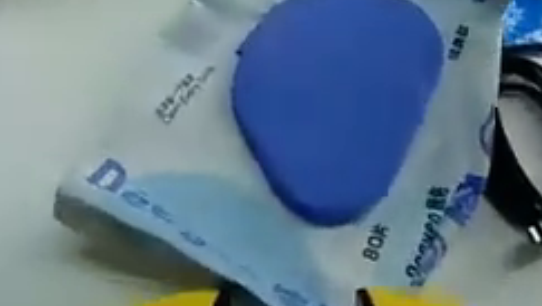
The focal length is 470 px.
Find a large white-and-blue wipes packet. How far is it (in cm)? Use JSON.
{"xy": [175, 177], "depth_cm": 14.0}
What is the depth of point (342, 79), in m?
0.18
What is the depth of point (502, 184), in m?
0.19
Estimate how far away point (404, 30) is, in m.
0.20
